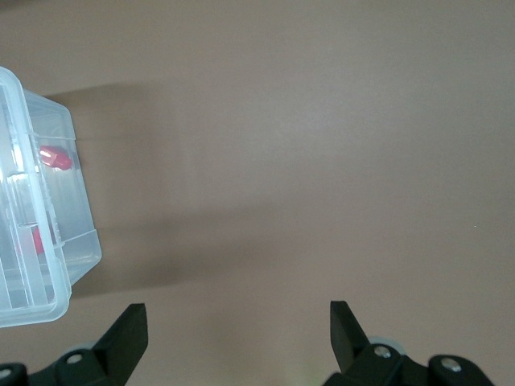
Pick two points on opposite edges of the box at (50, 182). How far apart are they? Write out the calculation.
Actual size ≈ 38.4 cm
Opposite edges: (50, 100), (50, 320)
Apparent size = 320 − 100 = 220 px
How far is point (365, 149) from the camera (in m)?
0.609
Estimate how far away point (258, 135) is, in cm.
61.6
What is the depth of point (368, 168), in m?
0.612
